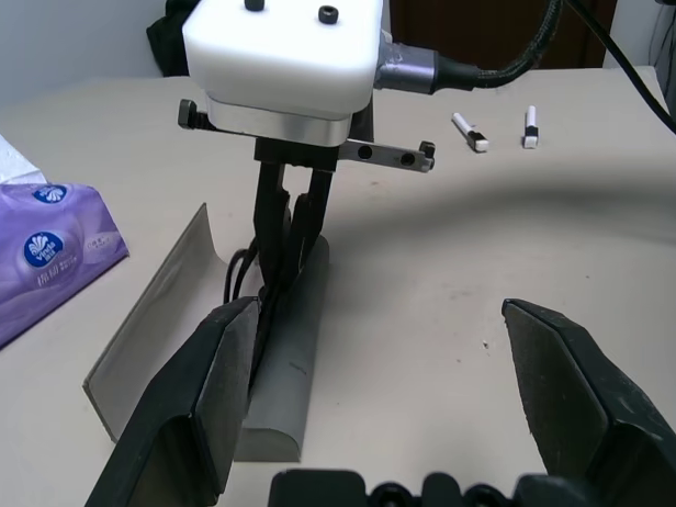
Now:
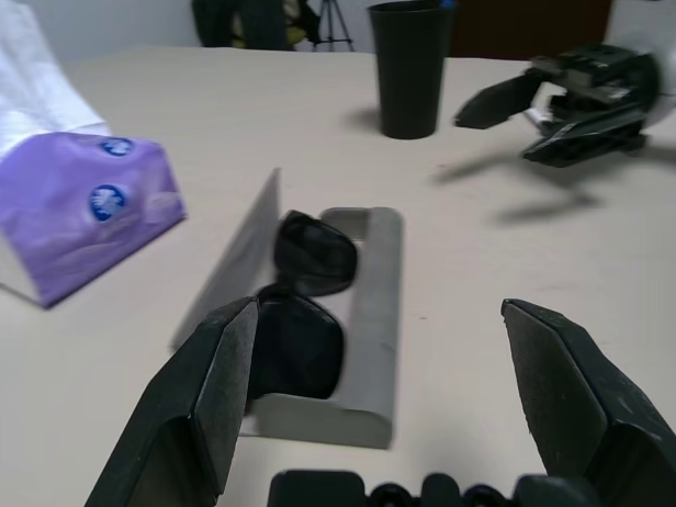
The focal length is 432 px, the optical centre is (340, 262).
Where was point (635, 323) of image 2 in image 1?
hidden
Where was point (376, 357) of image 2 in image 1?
[287, 377]
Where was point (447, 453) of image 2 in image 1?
[352, 461]
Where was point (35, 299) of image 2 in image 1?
out of view
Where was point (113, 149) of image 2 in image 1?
[47, 197]
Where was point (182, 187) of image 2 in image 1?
[127, 224]
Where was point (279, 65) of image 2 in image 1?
hidden
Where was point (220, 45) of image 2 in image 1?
[177, 74]
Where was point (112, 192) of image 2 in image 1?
[47, 239]
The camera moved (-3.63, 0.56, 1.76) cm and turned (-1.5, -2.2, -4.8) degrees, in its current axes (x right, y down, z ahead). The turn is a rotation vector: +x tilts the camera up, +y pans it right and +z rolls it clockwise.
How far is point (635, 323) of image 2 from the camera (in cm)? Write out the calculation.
In image 1: hidden, so can't triangulate
Estimated depth ~ 21.2 cm
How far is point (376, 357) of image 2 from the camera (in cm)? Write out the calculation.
In image 1: (287, 377)
Lens distortion: small
With the camera's turn undone = (287, 377) rotated by (1.5, 2.2, 4.8) degrees = (295, 360)
Disparity in x = 295 - 376 = -81 px
Pixels from centre = 295 - 340 = -45 px
Depth = (focal length * move right - pixels from centre * move ahead) / disparity = (432 * (-3.63) - (-45) * 1.76) / (-81) = (-1568.16 - (-79.2)) / (-81) = -1488.96 / (-81) = 18.4 cm
